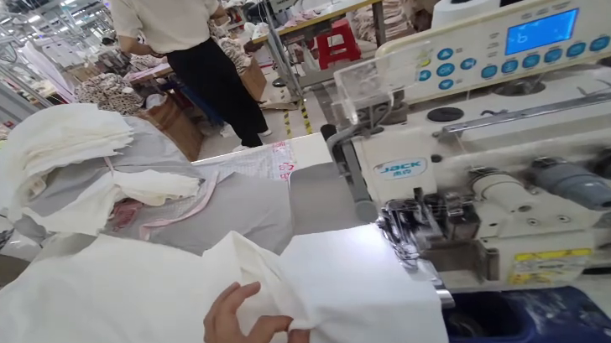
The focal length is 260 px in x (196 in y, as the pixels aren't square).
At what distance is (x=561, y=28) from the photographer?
21.1 centimetres

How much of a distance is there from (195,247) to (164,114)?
1.601 metres

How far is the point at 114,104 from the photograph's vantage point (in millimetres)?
1542

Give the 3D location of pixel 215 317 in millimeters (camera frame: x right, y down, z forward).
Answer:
(-85, 181, 244)

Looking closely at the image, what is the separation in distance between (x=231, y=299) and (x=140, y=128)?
507mm

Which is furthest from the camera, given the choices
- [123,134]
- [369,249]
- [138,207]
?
[138,207]

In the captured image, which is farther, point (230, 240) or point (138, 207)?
point (138, 207)

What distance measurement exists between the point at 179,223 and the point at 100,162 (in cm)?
21.9

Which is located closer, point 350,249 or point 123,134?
point 350,249

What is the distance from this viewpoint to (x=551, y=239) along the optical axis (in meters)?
0.244

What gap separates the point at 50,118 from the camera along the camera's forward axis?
402mm

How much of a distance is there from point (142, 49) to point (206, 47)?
0.320m

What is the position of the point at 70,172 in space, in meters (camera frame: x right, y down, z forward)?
(-0.424, 0.004, 0.408)

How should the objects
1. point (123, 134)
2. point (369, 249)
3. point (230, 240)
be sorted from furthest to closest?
point (123, 134) > point (230, 240) > point (369, 249)

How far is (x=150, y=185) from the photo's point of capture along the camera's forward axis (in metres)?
0.472

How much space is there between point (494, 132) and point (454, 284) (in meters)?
0.193

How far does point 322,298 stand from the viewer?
24.6 centimetres

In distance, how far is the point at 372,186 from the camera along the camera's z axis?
0.686ft

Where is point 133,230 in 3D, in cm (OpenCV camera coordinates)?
(-35.7, 16.4, 50.2)

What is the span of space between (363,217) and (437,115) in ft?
0.406

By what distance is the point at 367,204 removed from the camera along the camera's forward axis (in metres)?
0.213

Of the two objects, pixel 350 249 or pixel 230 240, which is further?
pixel 230 240

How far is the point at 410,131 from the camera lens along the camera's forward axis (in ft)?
0.617
